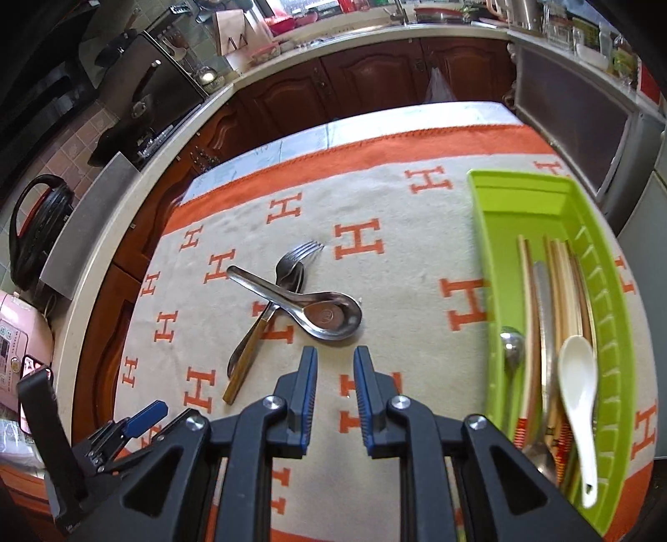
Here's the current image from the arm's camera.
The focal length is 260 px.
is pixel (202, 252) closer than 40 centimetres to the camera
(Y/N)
Y
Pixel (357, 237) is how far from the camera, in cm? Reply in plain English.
Its depth is about 24.4 centimetres.
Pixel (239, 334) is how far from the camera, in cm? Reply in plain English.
Estimated at 23.6 centimetres.
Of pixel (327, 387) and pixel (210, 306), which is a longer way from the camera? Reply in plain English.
Probably pixel (210, 306).
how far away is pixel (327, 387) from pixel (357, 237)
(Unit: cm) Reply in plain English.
approx 14.1 centimetres
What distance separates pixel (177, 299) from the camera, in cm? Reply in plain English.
I'd estimate 29.8 centimetres.
